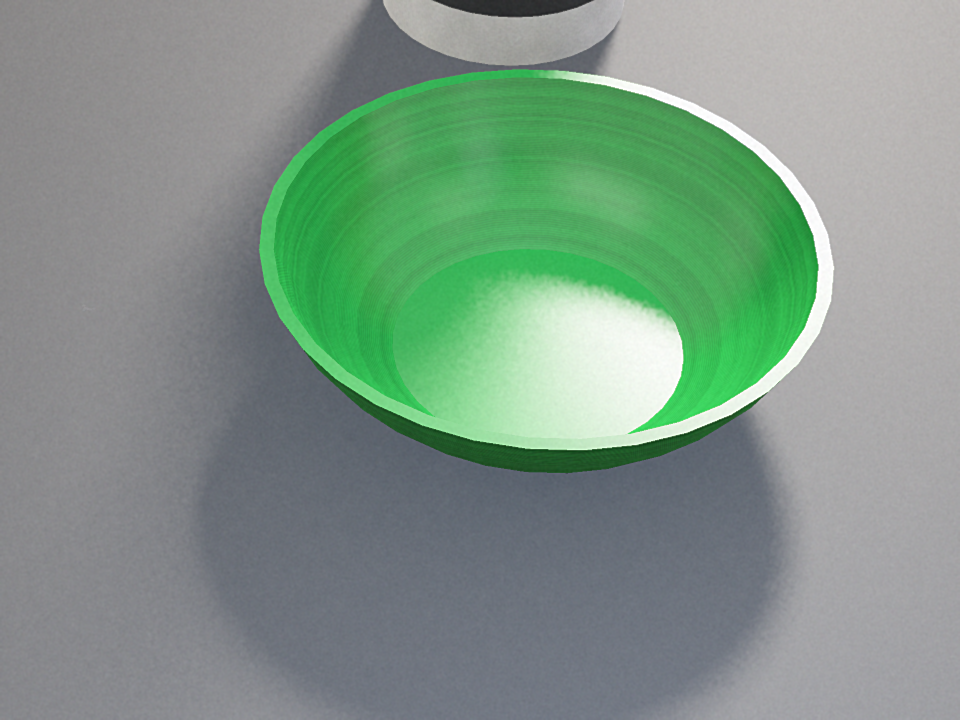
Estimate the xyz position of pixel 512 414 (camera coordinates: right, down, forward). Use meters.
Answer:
(0.007, 0.012, 0.466)

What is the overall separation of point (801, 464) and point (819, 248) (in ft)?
0.151

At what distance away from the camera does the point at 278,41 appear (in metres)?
0.564

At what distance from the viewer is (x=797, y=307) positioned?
46.0 centimetres

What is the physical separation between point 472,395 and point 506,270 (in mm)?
41

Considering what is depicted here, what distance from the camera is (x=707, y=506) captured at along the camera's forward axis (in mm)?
455

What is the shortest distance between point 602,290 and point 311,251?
0.224 feet

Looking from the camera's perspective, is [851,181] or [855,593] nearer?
[855,593]

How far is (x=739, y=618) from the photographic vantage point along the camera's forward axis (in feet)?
1.423

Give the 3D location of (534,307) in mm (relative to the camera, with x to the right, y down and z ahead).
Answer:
(12, -12, 490)

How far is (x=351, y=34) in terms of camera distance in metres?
0.568

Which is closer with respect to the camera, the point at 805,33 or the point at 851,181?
the point at 851,181

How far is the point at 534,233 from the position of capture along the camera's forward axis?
1.657 ft

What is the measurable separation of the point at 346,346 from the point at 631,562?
0.077 metres

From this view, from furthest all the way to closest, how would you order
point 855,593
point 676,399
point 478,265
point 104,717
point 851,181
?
point 851,181 > point 478,265 > point 676,399 > point 855,593 > point 104,717

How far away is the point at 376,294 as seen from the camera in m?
0.485

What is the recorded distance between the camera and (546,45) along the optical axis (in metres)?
0.559
